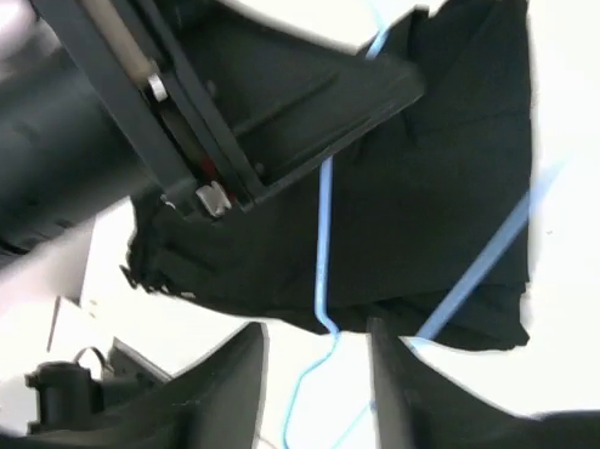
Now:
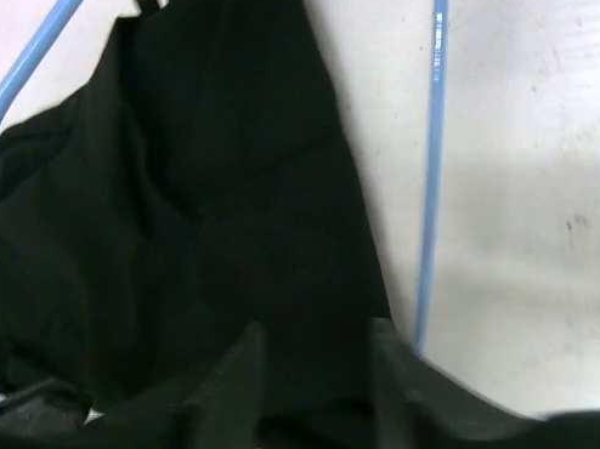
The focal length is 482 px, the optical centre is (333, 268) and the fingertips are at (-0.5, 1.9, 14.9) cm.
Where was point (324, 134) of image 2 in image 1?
[518, 111]
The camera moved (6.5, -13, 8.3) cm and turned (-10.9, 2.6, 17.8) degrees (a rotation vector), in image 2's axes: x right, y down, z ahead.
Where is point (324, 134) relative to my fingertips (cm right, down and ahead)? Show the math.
Same point in image 1: (518, 111)
Lens distortion: small
Without the rotation = (518, 111) rotated by (10.9, -2.6, -17.8) degrees = (434, -46)
Shift in y = -46 − 134 = -180 px
Pixels from centre = -46 − 268 = -314 px
Depth = (focal length × move down − pixels from centre × move ahead) ÷ shift = (482 × (-13) − (-314) × 8.3) ÷ (-180) = (-6266 − (-2606.2)) ÷ (-180) = -3659.8 ÷ (-180) = 20.3 cm
Right of the camera = (x − centre x) × depth ÷ focal length = (324 − 333) × 20.3 ÷ 482 = -0.4 cm
Down from the camera = (y − centre y) × depth ÷ focal length = (134 − 268) × 20.3 ÷ 482 = -5.6 cm
From the fingertips = (right, down, depth) − fingertips = (-0.4, -5.6, 20.3) − (-0.5, 1.9, 14.9) = (0.1, -7.5, 5.4) cm
Would closing now pinch that exact spot? no
